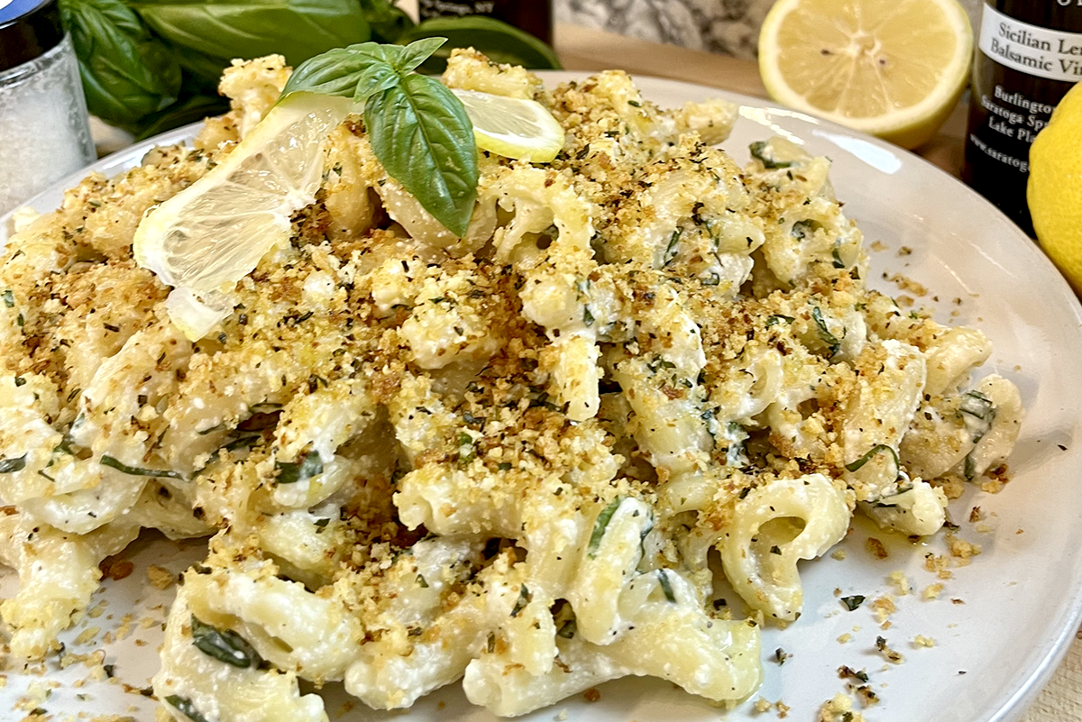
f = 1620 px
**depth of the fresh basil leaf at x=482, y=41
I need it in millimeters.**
533

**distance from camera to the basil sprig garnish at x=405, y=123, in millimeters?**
366

